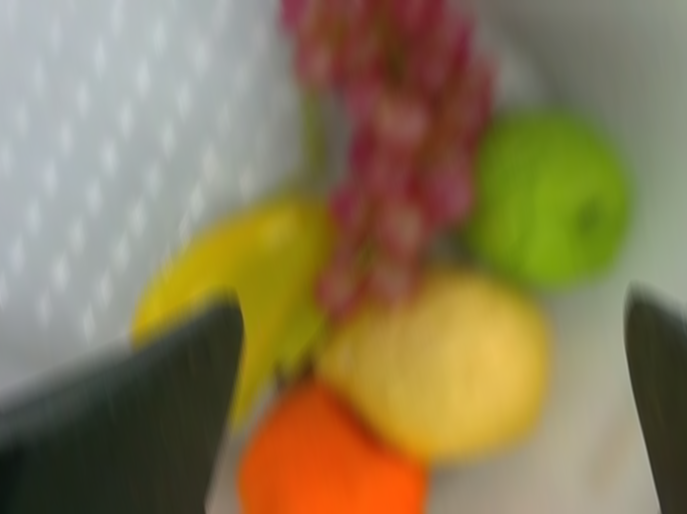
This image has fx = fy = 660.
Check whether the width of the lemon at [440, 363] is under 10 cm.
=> yes
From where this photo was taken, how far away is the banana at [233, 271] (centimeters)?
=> around 23.3 cm
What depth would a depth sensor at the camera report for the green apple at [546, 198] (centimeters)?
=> around 22.4 cm
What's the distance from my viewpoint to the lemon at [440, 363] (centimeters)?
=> around 22.7 cm
